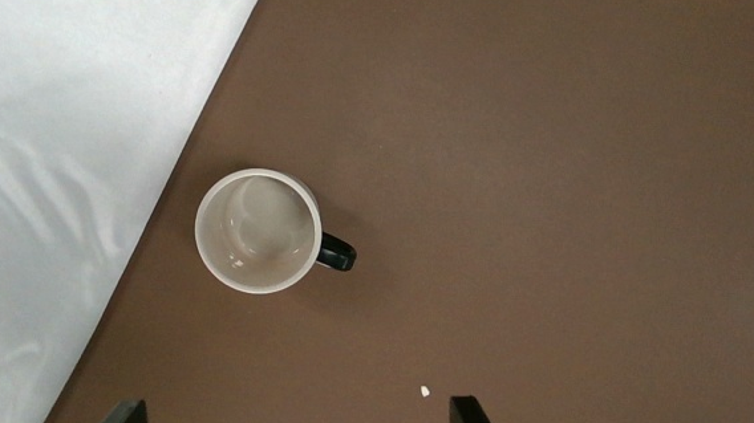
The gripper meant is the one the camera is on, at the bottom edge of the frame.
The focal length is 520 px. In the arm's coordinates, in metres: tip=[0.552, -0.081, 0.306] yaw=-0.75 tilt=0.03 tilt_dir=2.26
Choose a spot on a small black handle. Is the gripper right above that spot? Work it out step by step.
Small black handle: at (337, 255)
Where the gripper would land: (325, 259)
Gap right in the image ≈ 0.009 m
Gap up in the image ≈ 0.003 m
Image right, in the arm's axes = (cos(yaw), sin(yaw)) = (cos(-0.75), sin(-0.75)) = (0.732, -0.682)
Image up, in the arm's axes = (-sin(yaw), cos(yaw)) = (0.682, 0.732)
Move = gap right * image right + gap up * image up = 0.009 * (0.732, -0.682) + 0.003 * (0.682, 0.732) = (0.009, -0.004) m
Target = tip + move = (0.552, -0.081) + (0.009, -0.004) = (0.561, -0.085) m
Length of the move = sqrt(0.009^2 + (-0.004)^2) = 0.010 m
Lined up (within 0.02 m)? 0.010 < 0.02, so yes
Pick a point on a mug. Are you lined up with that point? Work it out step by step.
Mug: at (260, 239)
Where the gripper would land: (325, 259)
Gap right in the image ≈ -0.062 m
Gap up in the image ≈ 0.006 m
Image right, in the arm's axes = (cos(yaw), sin(yaw)) = (cos(-0.75), sin(-0.75)) = (0.732, -0.682)
Image up, in the arm's axes = (-sin(yaw), cos(yaw)) = (0.682, 0.732)
Move = gap right * image right + gap up * image up = -0.062 * (0.732, -0.682) + 0.006 * (0.682, 0.732) = (-0.041, 0.047) m
Target = tip + move = (0.552, -0.081) + (-0.041, 0.047) = (0.511, -0.034) m
Length of the move = sqrt((-0.041)^2 + 0.047^2) = 0.062 m
Lined up (within 0.02 m)? 0.062 >= 0.02, so no
